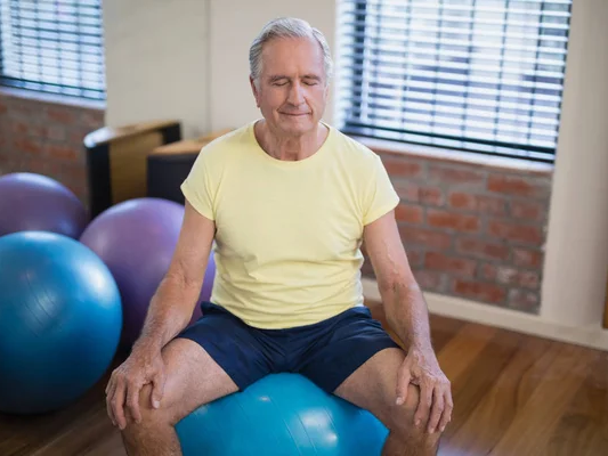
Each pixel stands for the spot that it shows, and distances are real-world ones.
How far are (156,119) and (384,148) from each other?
2.91 feet

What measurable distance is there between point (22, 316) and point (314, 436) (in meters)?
0.94

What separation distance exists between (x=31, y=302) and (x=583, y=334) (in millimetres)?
1852

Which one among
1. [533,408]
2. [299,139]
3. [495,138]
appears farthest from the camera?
[495,138]

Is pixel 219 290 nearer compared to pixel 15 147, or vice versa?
pixel 219 290

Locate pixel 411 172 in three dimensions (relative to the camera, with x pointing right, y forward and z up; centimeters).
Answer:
(39, 326, 20)

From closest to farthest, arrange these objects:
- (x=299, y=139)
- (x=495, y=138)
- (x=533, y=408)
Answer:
(x=299, y=139)
(x=533, y=408)
(x=495, y=138)

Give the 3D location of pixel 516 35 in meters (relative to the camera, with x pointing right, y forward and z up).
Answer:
(0.73, 3.07, 0.66)

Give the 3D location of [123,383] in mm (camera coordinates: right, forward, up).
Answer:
(-356, 1756, -307)

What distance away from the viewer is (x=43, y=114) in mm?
2878

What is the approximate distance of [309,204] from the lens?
2.02 m

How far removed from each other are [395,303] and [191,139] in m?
1.72

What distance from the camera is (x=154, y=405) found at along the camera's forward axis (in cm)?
175

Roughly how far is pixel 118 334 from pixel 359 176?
3.12ft

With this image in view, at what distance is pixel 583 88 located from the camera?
113 inches

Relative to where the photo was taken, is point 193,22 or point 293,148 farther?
point 193,22

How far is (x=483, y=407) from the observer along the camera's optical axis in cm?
267

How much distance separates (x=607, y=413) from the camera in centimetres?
265

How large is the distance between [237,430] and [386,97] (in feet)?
6.18

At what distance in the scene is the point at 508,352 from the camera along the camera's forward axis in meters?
3.04

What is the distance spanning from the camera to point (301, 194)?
202cm

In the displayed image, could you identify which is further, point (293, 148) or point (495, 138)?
point (495, 138)

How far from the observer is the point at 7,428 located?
2.52m
